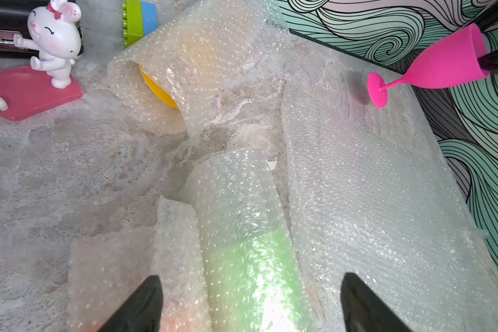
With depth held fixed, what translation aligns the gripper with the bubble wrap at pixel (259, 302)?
6mm to the right; 102mm down.
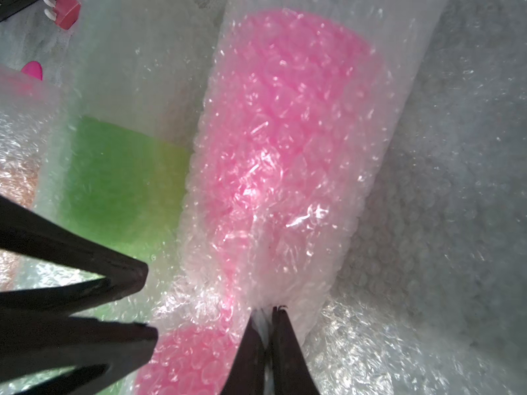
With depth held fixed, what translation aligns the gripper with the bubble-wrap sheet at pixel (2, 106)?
192mm to the left; 70mm up.
